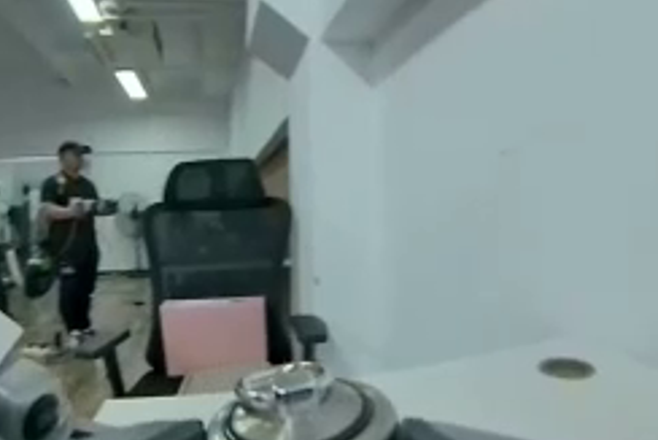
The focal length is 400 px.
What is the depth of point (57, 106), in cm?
445.2
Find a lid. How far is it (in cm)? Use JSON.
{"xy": [292, 411], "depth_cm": 9.7}
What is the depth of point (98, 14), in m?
3.26
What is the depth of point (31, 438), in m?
0.11
